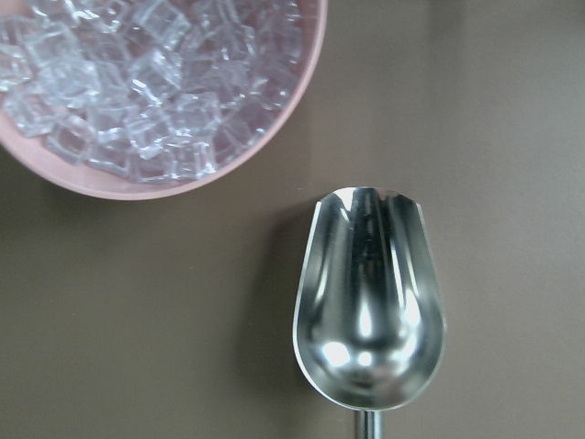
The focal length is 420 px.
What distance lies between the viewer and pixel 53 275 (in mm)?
335

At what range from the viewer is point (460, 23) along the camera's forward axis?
0.31 metres

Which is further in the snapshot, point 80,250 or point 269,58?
point 80,250

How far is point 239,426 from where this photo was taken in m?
0.33

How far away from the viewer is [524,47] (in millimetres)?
308

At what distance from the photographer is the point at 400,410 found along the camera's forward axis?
1.043 feet

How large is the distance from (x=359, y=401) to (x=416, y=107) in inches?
8.26

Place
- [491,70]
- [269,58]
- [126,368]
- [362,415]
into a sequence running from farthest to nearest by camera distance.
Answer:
1. [126,368]
2. [491,70]
3. [362,415]
4. [269,58]

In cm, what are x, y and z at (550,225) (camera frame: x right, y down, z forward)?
(18.8, 0.4, 30.9)

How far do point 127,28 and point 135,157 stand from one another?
9.3 centimetres

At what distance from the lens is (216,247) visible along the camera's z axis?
326mm

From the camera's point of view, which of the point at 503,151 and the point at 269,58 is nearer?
the point at 269,58

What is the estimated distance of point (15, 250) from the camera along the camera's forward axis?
336 millimetres

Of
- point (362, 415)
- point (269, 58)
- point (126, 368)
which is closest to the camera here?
point (269, 58)

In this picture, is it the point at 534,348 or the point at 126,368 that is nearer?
the point at 534,348

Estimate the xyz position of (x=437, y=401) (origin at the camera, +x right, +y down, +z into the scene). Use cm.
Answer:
(10.8, 13.6, 31.6)

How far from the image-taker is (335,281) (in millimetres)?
296

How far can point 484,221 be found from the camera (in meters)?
0.31

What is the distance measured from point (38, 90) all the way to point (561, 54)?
0.36 meters

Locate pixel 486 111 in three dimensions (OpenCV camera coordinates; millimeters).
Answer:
(142, -79, 310)

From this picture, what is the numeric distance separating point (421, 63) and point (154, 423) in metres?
0.34

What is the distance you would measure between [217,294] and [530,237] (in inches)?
9.31

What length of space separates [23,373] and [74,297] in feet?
0.25
